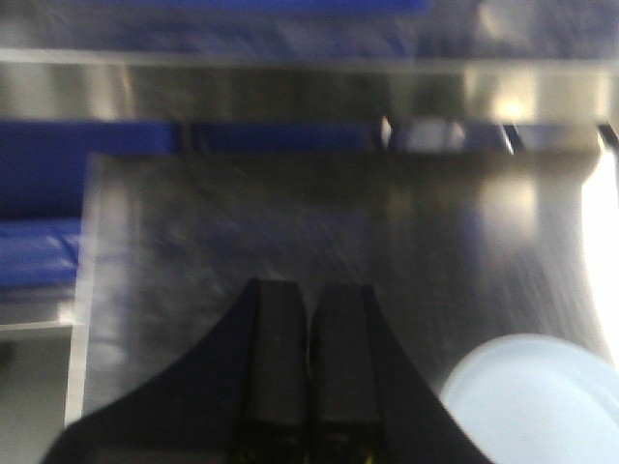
- Work out which of the spot at x=322, y=355 and the spot at x=266, y=65 is closer to the camera.
1: the spot at x=266, y=65
2: the spot at x=322, y=355
- 2
- Depth order question: does the spot at x=174, y=303 come after the spot at x=355, y=286 going away from the camera?
1: Yes
2: No
- 1
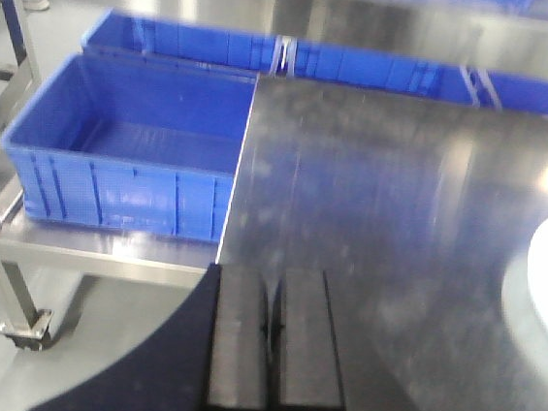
- Work out which of the spot at x=25, y=88 and the spot at x=378, y=284 is closer to the camera.
1: the spot at x=25, y=88
2: the spot at x=378, y=284
- 2
- Depth order question: does the spot at x=431, y=249 come after the spot at x=237, y=112 going away from the camera?
1: No
2: Yes
- 1
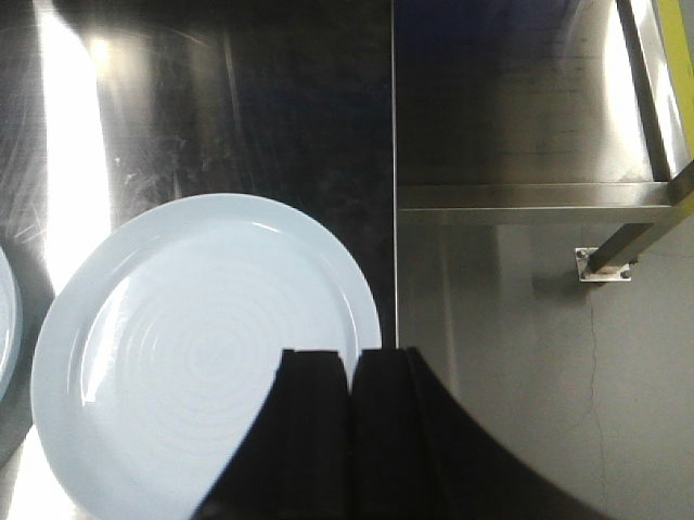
- Work out which of the spot at x=264, y=199 and the spot at x=325, y=373 is closer to the camera.
1: the spot at x=325, y=373
2: the spot at x=264, y=199
- 1
- Depth order question: does the spot at x=543, y=289 come after the spot at x=62, y=501 going away from the camera?
1: No
2: Yes
- 2
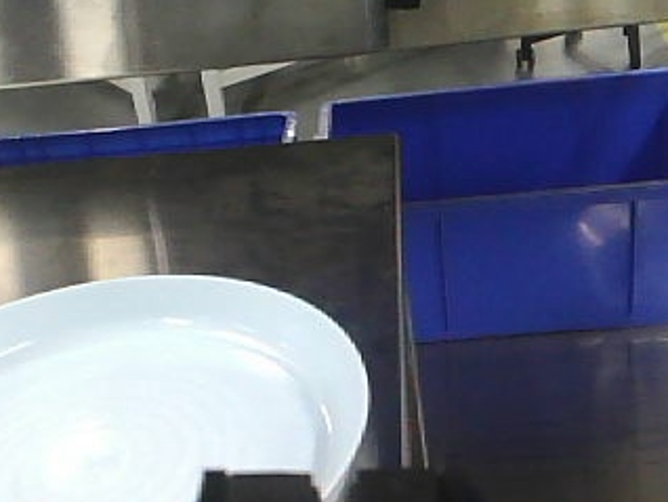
- Work out which of the spot at x=515, y=181 and the spot at x=383, y=232 is closer to the camera.
1: the spot at x=383, y=232
2: the spot at x=515, y=181
- 1
- Depth order question: does the spot at x=467, y=229 come after the spot at x=324, y=187 going away from the camera?
1: No
2: Yes
- 2
